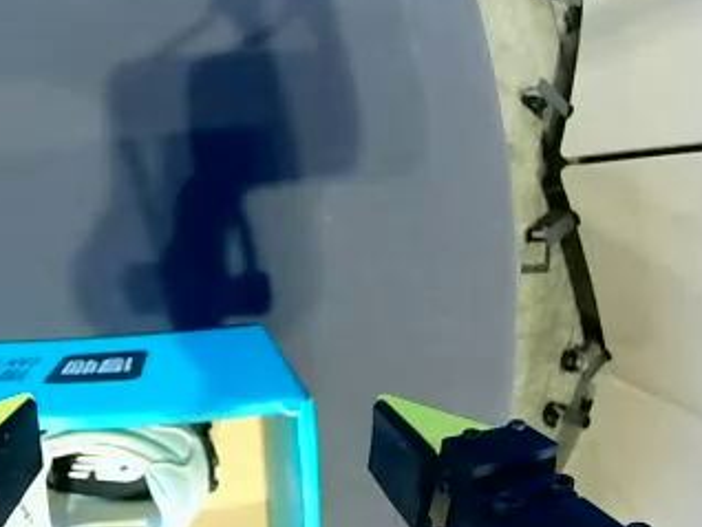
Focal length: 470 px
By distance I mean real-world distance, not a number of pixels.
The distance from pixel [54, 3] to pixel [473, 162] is 37cm.
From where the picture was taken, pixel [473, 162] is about 39cm away.
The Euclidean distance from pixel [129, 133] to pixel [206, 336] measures 16cm.
